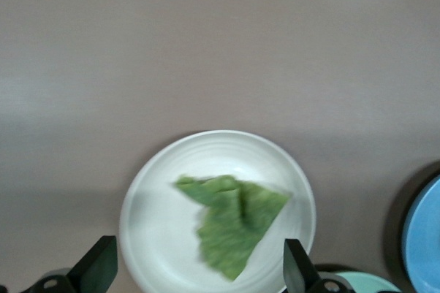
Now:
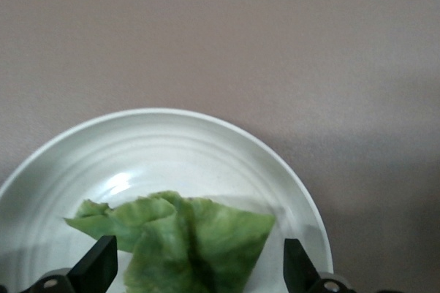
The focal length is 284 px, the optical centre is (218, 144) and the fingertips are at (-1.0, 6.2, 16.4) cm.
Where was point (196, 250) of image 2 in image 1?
[244, 209]
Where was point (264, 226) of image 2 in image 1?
[282, 201]
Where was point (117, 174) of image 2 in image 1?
[202, 161]
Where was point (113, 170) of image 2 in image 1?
[200, 159]
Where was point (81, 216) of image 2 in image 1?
[182, 183]
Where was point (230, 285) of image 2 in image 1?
[260, 230]
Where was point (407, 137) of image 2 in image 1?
[373, 151]
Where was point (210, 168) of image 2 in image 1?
[255, 164]
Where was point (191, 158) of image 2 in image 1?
[245, 158]
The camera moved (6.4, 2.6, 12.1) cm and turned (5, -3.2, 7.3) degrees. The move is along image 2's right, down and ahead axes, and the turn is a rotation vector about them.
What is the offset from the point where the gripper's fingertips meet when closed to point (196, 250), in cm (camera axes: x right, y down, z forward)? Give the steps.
Same point in image 1: (244, 209)
Lens distortion: small
Corrected for the turn = (244, 209) rotated by (-5, 3.2, -7.3) degrees = (271, 231)
Shift in x = 271 − 196 = 75 px
Pixels from centre = 271 − 218 = 53 px
Depth = (focal length × move right − pixels from centre × move ahead) ÷ shift = (284 × 6.4 − 53 × 12.1) ÷ 75 = (1817.6 − 641.3) ÷ 75 = 1176.3 ÷ 75 = 15.7 cm
Right of the camera = (x − centre x) × depth ÷ focal length = (196 − 218) × 15.7 ÷ 284 = -1.2 cm
Down from the camera = (y − centre y) × depth ÷ focal length = (250 − 144) × 15.7 ÷ 284 = 5.9 cm
Offset = (right, down, depth) − fingertips = (-1.2, 5.9, 15.7) − (-1.0, 6.2, 16.4) = (-0.2, -0.3, -0.7) cm
Would closing now pinch that exact spot? yes
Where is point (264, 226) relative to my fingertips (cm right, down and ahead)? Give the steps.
Same point in image 1: (282, 201)
Lens distortion: small
Corrected for the turn = (282, 201) rotated by (-5, 3.2, -7.3) degrees = (309, 218)
Shift in x = 309 − 264 = 45 px
Pixels from centre = 309 − 218 = 91 px
Depth = (focal length × move right − pixels from centre × move ahead) ÷ shift = (284 × 6.4 − 91 × 12.1) ÷ 45 = (1817.6 − 1101.1) ÷ 45 = 716.5 ÷ 45 = 15.9 cm
Right of the camera = (x − centre x) × depth ÷ focal length = (264 − 218) × 15.9 ÷ 284 = 2.6 cm
Down from the camera = (y − centre y) × depth ÷ focal length = (226 − 144) × 15.9 ÷ 284 = 4.6 cm
Offset = (right, down, depth) − fingertips = (2.6, 4.6, 15.9) − (-1.0, 6.2, 16.4) = (3.6, -1.6, -0.5) cm
Would closing now pinch that exact spot? maybe
